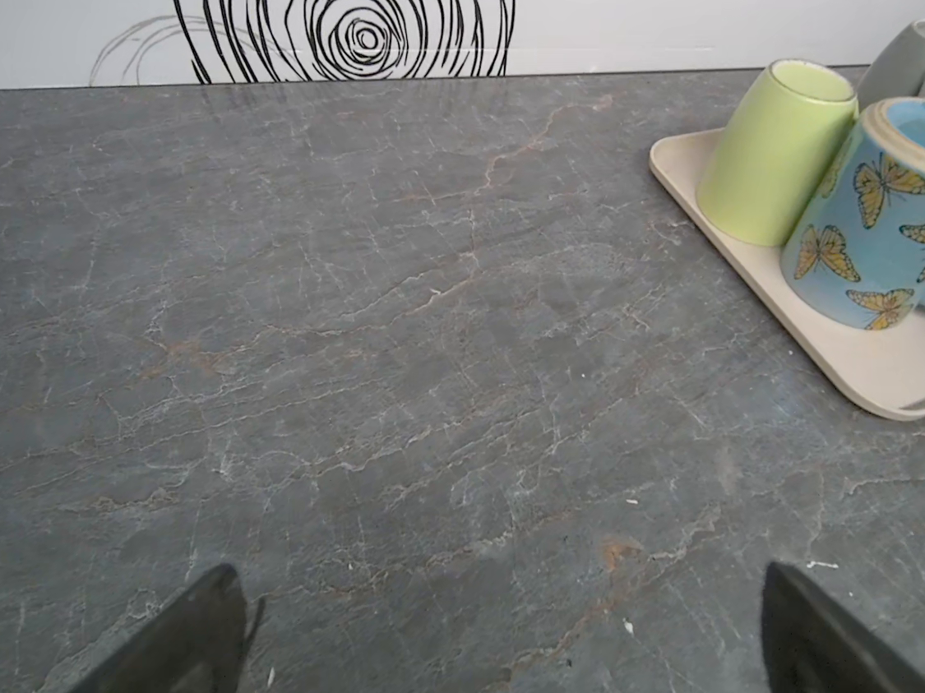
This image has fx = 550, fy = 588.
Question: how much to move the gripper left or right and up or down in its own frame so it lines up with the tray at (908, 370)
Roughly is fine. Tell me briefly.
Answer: Go 25 cm to the right and 12 cm down.

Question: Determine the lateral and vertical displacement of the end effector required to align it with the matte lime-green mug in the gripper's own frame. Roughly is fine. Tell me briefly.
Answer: 19 cm to the right and 1 cm up, roughly.

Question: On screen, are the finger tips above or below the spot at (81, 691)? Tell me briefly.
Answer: The finger tips appear above the spot at (81, 691) in the image.

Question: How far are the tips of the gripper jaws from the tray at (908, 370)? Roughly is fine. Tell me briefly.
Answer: That's about 36 cm.

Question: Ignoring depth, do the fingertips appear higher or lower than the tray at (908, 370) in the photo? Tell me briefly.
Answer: The fingertips are lower in the photo.

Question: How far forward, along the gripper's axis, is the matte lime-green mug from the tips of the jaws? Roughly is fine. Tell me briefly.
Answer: 30 cm or so.

